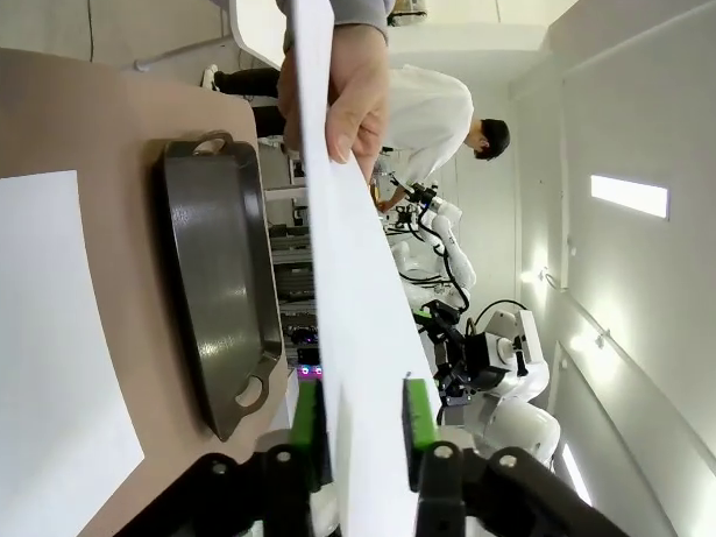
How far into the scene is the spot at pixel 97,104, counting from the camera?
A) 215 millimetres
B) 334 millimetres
B

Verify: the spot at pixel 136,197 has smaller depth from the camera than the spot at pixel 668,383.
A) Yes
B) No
A

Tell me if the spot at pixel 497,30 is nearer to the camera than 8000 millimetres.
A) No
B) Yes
B

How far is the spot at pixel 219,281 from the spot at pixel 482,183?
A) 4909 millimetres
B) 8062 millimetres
A

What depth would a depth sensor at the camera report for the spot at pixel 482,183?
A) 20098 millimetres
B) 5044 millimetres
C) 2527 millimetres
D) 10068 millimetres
B

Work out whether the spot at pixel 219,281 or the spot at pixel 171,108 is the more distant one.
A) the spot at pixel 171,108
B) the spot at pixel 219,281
B

